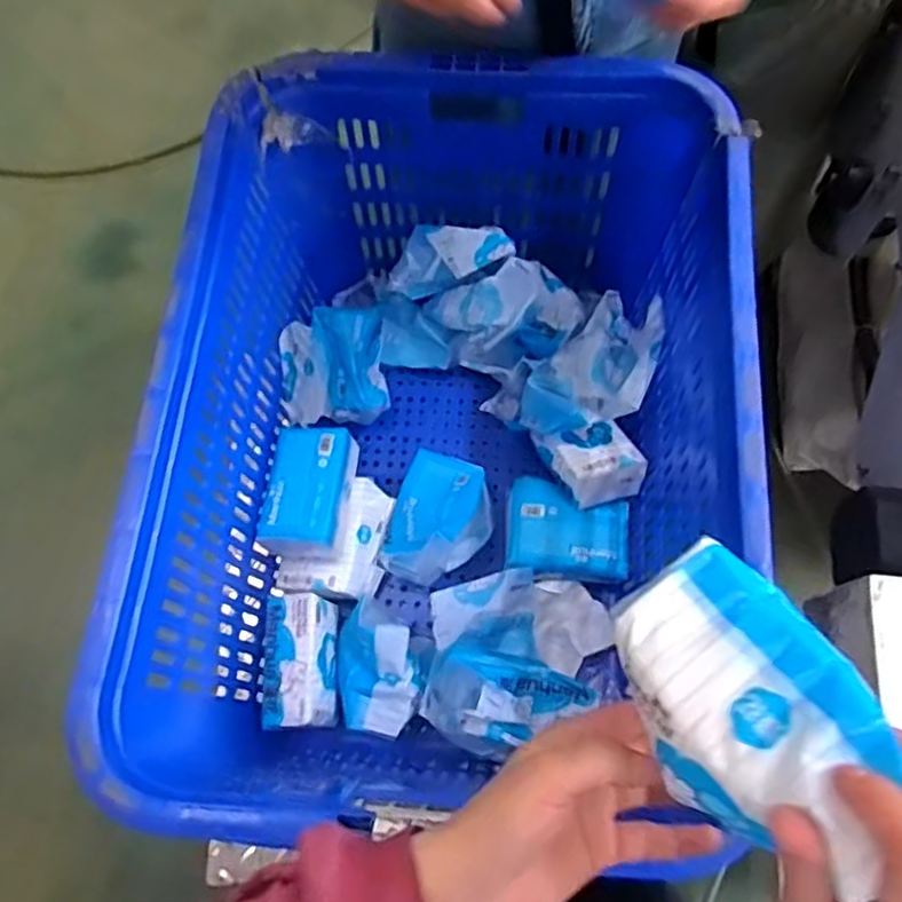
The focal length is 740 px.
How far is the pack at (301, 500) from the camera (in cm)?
80.2
